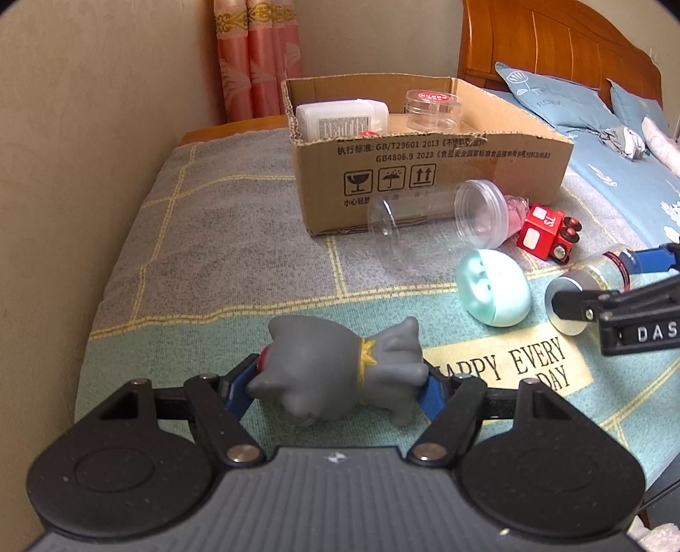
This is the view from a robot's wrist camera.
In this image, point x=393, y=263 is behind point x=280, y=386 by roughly 11 centimetres.
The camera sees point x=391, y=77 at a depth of 36 centimetres.
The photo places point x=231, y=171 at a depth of 30 centimetres.
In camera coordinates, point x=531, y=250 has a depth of 22 centimetres.
